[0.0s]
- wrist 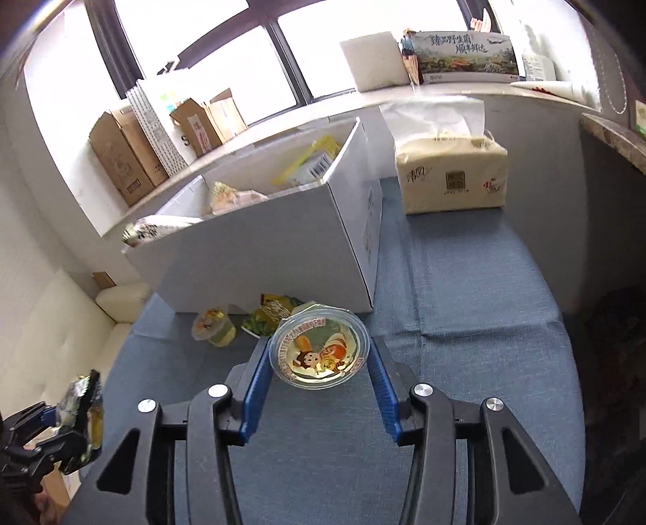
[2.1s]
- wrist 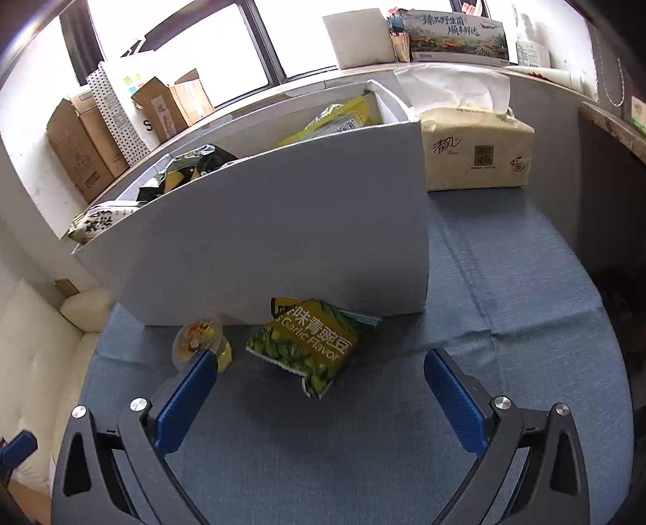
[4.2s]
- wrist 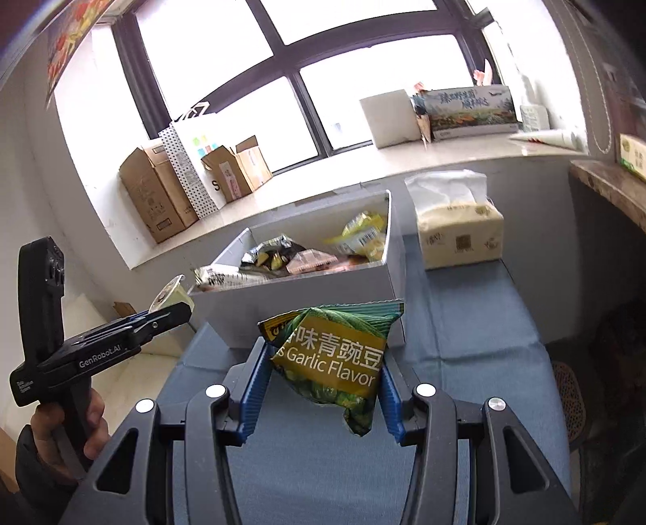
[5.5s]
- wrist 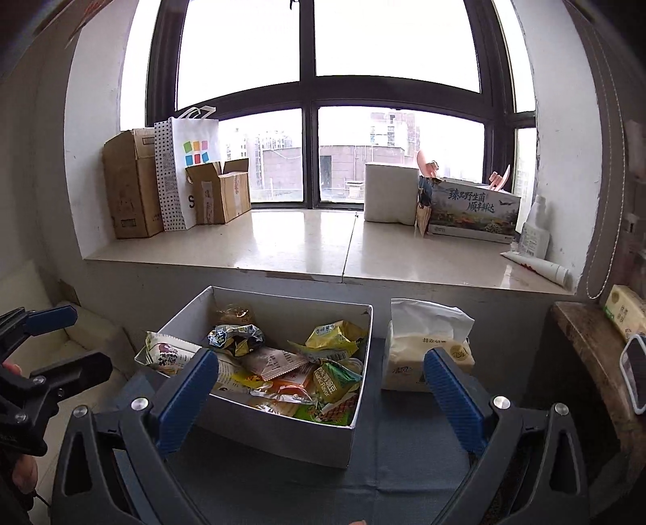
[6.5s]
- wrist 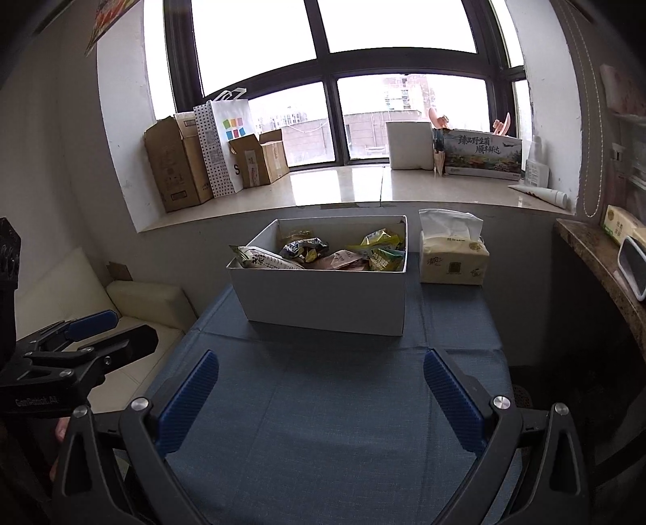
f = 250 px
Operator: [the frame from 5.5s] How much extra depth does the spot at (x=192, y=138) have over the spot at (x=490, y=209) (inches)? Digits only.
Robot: 4.9
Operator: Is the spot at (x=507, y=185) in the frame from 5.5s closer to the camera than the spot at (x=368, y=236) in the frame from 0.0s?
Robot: Nope.
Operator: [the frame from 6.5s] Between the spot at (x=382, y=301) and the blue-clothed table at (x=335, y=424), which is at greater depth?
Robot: spot at (x=382, y=301)
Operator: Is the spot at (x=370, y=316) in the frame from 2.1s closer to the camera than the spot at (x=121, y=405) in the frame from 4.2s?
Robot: Yep.
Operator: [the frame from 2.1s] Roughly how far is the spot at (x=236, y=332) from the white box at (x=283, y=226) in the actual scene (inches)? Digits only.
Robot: 4.5
